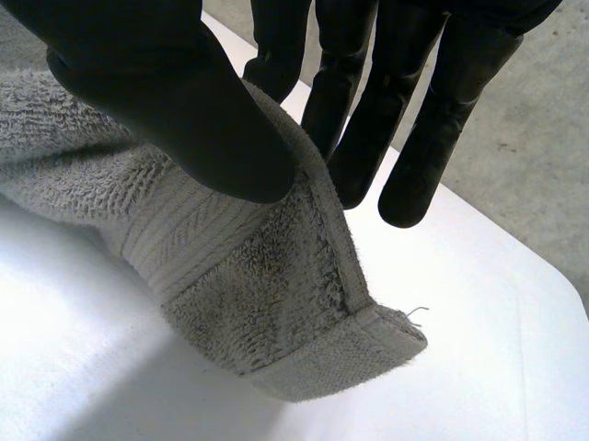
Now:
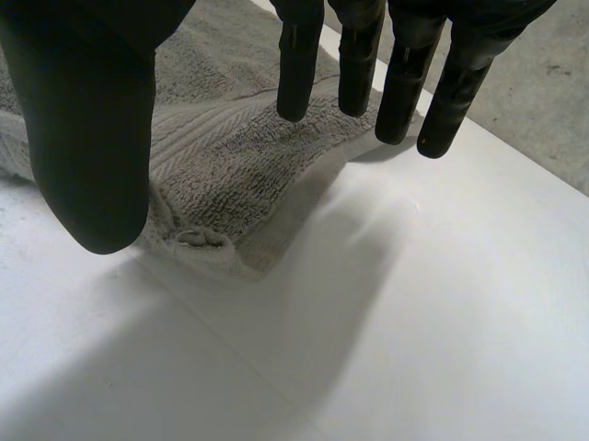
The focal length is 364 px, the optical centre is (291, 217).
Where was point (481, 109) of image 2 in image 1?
[446, 172]
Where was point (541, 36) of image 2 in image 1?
[493, 120]
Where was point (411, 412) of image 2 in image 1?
out of view
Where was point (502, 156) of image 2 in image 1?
[462, 215]
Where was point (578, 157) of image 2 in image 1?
[522, 217]
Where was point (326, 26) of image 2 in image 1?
hidden
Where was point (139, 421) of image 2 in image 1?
out of view
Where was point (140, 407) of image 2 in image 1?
out of view
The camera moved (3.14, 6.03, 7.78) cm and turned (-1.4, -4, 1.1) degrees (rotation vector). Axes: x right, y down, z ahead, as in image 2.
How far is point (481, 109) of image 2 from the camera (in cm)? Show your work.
Same point in image 1: (446, 172)
Lens distortion: small
Without the rotation = (446, 172) rotated by (1.4, 4, -1.1) degrees = (477, 158)
Parallax in y = 158 - 109 = 49 px
Pixels from centre = 158 - 217 = -59 px
Depth = (focal length * move down - pixels from centre * move ahead) / parallax = (364 * 6.03 - (-59) * 7.78) / 49 = (2194.92 - (-459.02)) / 49 = 2653.94 / 49 = 54.2 cm
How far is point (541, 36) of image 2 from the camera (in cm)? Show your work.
Same point in image 1: (493, 120)
Lens distortion: small
Without the rotation = (493, 120) rotated by (1.4, 4, -1.1) degrees = (527, 102)
Parallax in y = 102 - 36 = 66 px
Pixels from centre = 102 - 217 = -115 px
Depth = (focal length * move down - pixels from centre * move ahead) / parallax = (364 * 6.03 - (-115) * 7.78) / 66 = (2194.92 - (-894.7)) / 66 = 3089.62 / 66 = 46.8 cm
